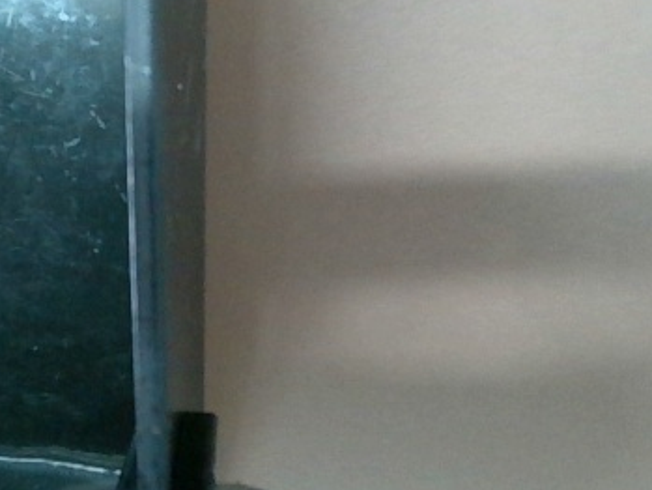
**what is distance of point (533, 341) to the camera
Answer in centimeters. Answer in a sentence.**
Point (533, 341) has a depth from the camera of 21.3 centimeters.

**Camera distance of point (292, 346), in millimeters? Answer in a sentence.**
Point (292, 346) lies at roughly 215 millimeters from the camera.

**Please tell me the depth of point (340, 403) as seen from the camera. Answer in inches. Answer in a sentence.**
The distance from the camera to point (340, 403) is 8.6 inches.

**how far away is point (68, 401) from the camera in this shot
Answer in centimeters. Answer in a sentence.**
In this image, the depth of point (68, 401) is roughly 21.4 centimeters.

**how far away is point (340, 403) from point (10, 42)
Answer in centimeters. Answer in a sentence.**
Between point (10, 42) and point (340, 403), the distance is 14.0 centimeters.

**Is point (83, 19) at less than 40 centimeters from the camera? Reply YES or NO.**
YES

